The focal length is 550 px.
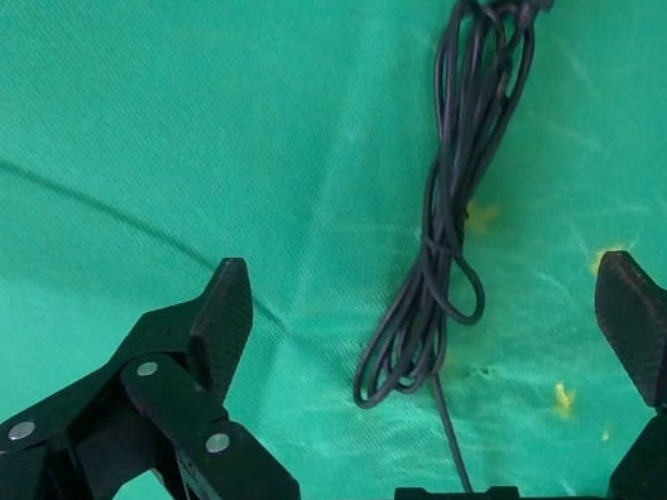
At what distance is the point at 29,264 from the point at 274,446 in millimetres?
105

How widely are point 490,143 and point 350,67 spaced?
0.054 m

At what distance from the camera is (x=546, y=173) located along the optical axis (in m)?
0.194

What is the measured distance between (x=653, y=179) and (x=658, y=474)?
161 millimetres

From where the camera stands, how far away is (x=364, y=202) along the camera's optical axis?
0.193 metres

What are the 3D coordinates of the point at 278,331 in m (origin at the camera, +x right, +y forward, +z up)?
(-0.019, 0.200, -0.029)

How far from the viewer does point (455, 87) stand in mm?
179

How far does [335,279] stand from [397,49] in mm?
82

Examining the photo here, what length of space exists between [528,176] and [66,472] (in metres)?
0.165

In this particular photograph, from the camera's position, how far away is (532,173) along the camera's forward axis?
0.194 m

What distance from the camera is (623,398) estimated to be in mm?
217

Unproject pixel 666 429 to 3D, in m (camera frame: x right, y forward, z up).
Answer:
(0.049, 0.077, -0.027)

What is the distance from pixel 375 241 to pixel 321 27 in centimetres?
7.4

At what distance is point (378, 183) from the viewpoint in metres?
0.191

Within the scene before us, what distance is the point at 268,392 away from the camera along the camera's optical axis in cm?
20.5

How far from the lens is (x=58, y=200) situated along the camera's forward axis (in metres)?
0.185

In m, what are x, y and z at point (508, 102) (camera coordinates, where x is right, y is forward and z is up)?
(0.060, 0.183, 0.050)

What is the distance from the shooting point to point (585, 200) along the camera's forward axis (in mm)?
198
